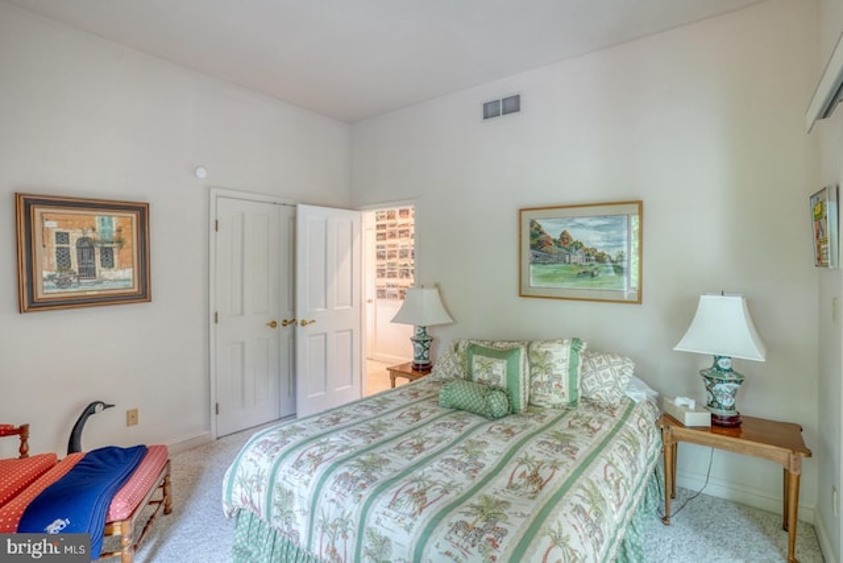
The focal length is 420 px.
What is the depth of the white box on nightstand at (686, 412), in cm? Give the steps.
Endpoints: (665, 397), (709, 427)
Actual span ~ 28.5 cm
Span in the image = sqrt((709 - 665)**2 + (427 - 397)**2) = 53 px
Distance from the camera = focal length * actual span / span in the image = 420 * 28.5 / 53 = 225.8 cm
